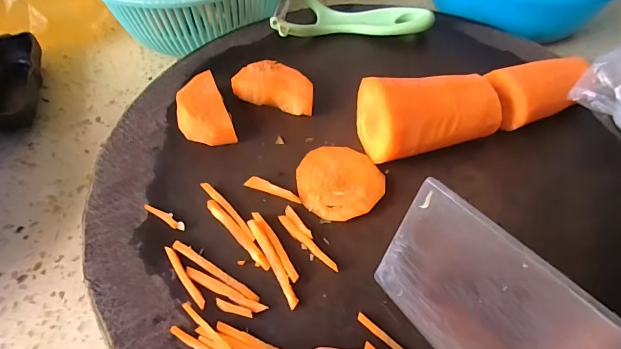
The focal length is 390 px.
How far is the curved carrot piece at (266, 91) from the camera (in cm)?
26.2
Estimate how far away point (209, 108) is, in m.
0.24
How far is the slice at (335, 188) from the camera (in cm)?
22.0
